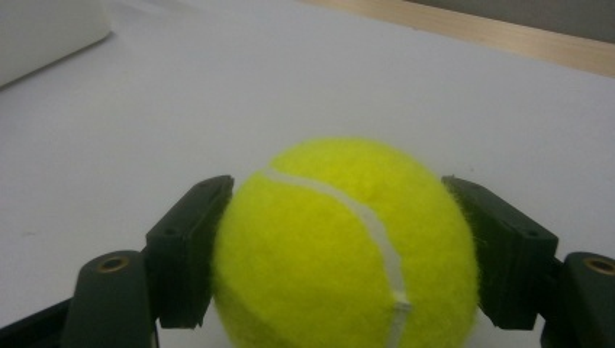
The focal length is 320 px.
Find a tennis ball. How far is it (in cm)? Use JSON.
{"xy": [344, 261], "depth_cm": 6.3}
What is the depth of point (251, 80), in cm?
22.0
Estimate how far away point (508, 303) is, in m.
0.07
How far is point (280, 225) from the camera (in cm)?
6.8
